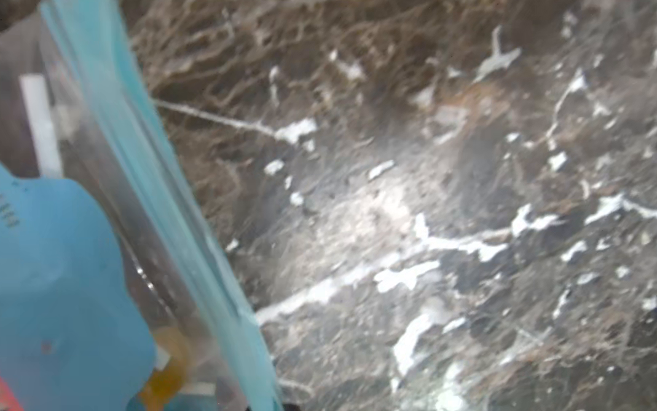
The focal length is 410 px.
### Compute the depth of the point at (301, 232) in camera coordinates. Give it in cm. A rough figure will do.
11

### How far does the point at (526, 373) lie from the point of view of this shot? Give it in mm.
155

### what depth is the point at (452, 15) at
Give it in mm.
111

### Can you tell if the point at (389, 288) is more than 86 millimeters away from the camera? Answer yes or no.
yes

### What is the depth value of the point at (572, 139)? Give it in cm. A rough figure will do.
13

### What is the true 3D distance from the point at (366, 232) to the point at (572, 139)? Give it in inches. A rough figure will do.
3

